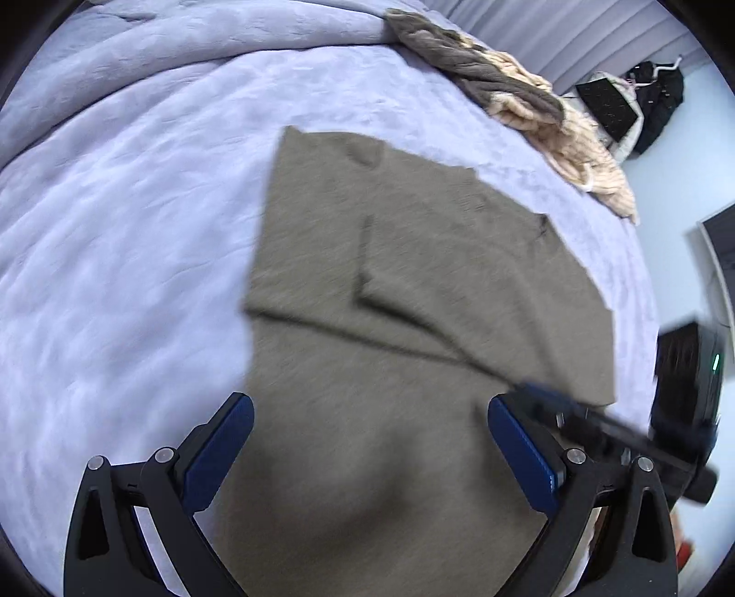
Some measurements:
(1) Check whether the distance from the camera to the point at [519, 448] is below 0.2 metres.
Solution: yes
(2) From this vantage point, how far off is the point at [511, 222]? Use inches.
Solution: 11 inches
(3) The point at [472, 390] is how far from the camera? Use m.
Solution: 0.19 metres
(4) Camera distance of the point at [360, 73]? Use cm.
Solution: 28 centimetres
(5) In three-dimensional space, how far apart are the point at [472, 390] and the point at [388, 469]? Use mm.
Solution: 85 millimetres
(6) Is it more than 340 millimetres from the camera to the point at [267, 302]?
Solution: no
